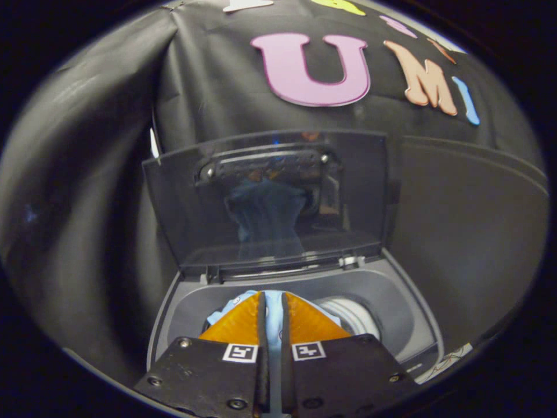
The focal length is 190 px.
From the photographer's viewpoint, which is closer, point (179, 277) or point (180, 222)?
point (180, 222)

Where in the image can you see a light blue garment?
(273,325)

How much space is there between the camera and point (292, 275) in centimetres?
27.6

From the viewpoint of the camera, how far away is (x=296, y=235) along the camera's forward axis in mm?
276

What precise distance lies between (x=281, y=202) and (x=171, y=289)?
23.9cm

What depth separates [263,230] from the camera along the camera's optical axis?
10.61 inches

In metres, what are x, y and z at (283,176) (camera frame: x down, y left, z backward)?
(-0.047, -0.006, -0.236)

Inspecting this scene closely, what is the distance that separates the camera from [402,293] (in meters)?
0.184

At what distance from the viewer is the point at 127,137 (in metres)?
0.267

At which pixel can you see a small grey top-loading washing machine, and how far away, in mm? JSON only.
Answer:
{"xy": [400, 296], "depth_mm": 186}

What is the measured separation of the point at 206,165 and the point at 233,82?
0.321m

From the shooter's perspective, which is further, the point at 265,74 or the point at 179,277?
the point at 265,74

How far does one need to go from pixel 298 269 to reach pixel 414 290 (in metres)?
0.180

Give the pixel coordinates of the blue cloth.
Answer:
[223,313]

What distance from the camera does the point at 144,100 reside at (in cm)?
27.7

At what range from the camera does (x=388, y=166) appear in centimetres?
24.2

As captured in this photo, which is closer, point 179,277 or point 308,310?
point 308,310

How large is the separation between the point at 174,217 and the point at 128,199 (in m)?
0.155

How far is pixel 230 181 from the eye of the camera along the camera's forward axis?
0.772 feet

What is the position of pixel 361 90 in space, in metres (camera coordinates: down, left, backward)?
(-0.341, -0.207, -0.350)
